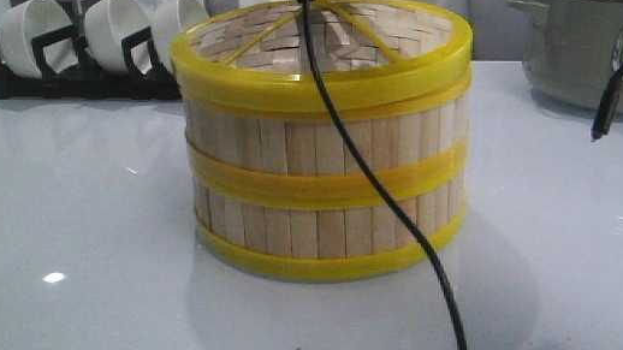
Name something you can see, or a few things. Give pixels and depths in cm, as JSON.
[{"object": "woven bamboo steamer lid", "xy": [379, 55], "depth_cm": 37.3}, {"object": "grey electric cooking pot", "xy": [586, 21], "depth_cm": 65.9}, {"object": "black bowl rack", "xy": [67, 70], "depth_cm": 84.6}]
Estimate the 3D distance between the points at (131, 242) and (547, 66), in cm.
50.3
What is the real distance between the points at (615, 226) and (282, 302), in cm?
27.0
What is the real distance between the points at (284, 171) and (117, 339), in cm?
14.1
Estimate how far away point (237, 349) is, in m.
0.34
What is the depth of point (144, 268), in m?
0.42
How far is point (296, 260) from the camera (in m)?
0.39
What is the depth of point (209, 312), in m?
0.38
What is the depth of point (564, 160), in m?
0.59
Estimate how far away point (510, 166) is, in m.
0.58
